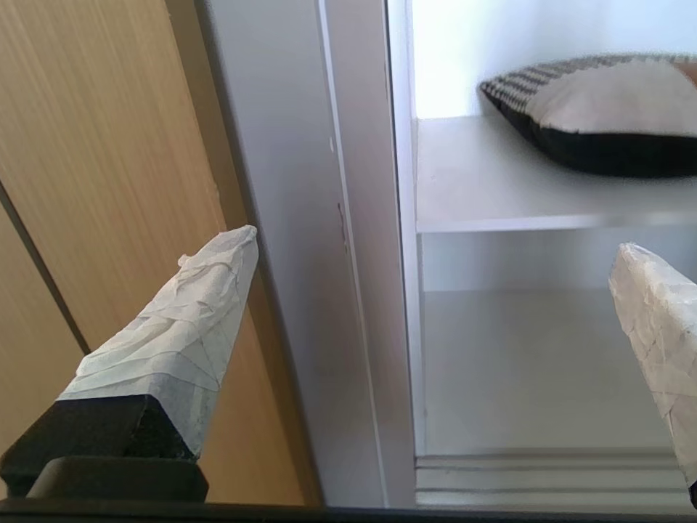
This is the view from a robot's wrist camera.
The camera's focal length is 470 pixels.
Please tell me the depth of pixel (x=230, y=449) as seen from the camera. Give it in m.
0.470 meters
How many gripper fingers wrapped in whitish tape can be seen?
Two fingers.
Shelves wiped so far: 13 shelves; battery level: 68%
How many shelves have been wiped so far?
So far, 13 shelves have been wiped.
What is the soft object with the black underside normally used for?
It is normally used to make sitting or leaning more comfortable.
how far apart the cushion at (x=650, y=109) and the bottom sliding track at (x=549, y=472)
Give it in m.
0.526 meters
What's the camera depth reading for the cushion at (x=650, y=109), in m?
0.526 meters
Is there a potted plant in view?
No, there isn't one.
